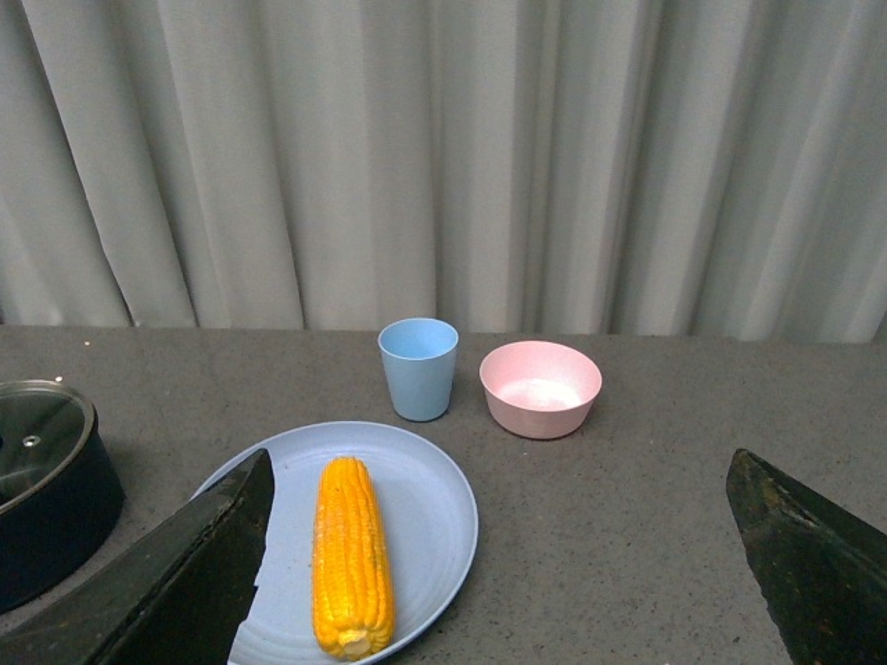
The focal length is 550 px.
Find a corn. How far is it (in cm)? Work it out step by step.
Position in the image: (349, 556)
Endpoints: (312, 558), (388, 558)
Size in pixels = 388 - 312 = 76 px
Actual size ~ 5.0 cm
Distance from the camera = focal length * actual size / size in pixels = 550 * 5.0 / 76 = 36.2 cm
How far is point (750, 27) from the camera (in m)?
0.536
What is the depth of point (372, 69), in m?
0.553
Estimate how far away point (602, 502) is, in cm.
46.2
